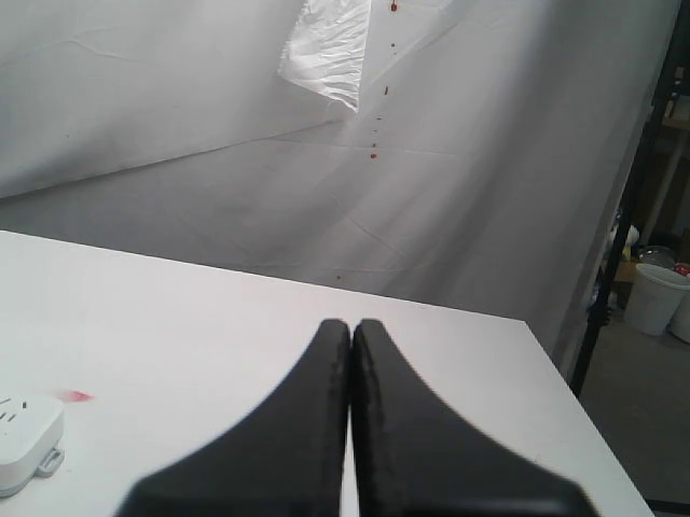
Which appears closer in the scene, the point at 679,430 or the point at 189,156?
the point at 189,156

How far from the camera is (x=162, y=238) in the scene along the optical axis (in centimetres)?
102.2

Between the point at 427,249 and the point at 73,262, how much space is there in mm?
638

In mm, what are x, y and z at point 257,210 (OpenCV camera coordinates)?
(-166, -50, 1016)

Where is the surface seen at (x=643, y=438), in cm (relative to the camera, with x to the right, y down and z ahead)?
(97.2, 65.8, 174.5)

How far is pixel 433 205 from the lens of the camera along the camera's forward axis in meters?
1.029

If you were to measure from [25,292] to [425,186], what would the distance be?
27.01 inches

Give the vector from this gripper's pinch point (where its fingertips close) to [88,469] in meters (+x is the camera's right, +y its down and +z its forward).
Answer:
(-0.175, 0.124, 0.245)

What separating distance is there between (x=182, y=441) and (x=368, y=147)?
2.251 feet

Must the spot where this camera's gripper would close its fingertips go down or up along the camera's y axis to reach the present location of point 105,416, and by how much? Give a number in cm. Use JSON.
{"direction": "down", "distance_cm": 10.5}

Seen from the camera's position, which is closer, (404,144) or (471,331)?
(471,331)

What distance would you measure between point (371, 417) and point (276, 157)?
93.2 centimetres

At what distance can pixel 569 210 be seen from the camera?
1043 mm

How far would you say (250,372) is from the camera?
1.666 feet

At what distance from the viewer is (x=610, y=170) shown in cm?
102.4

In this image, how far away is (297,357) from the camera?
54.9 centimetres

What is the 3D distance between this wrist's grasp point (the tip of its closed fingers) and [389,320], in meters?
0.559

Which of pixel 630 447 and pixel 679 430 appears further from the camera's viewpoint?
pixel 679 430

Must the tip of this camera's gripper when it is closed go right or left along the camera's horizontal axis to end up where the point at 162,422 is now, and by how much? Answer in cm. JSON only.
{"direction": "left", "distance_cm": 14.5}

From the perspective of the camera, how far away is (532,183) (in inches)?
40.34

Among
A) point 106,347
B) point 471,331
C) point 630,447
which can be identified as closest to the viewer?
point 106,347

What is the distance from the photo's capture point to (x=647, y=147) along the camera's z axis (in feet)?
3.215

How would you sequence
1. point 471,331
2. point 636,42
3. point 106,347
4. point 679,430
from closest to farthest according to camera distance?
point 106,347 → point 471,331 → point 636,42 → point 679,430

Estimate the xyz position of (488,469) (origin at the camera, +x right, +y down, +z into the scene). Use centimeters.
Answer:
(1.6, 2.6, 6.0)

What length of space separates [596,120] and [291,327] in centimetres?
73.2

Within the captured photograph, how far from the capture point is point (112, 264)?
666mm

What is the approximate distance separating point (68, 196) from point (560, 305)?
0.983m
